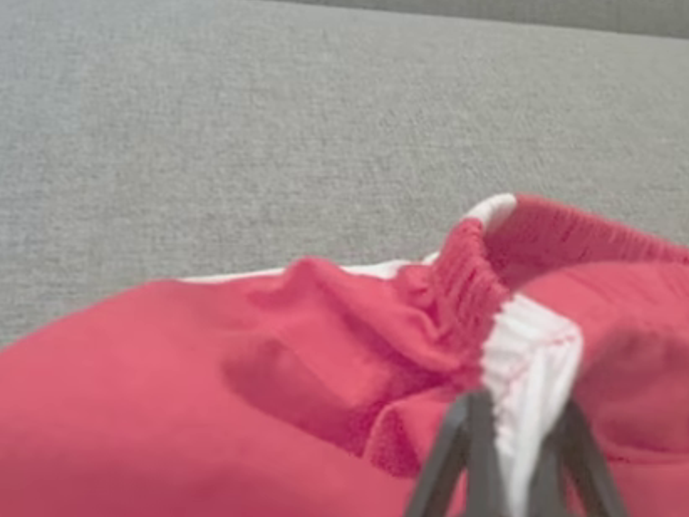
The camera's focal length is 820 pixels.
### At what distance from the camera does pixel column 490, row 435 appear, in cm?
Estimated at 9.2 centimeters.

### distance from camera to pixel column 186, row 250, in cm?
It's roughly 22.6 centimeters from the lens.

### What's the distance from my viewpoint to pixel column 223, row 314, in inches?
Roughly 7.0 inches.

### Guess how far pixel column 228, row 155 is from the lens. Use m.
It's about 0.259 meters away.

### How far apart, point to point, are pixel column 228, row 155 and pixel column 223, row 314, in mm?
About 93 millimeters.

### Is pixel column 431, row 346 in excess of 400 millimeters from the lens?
No

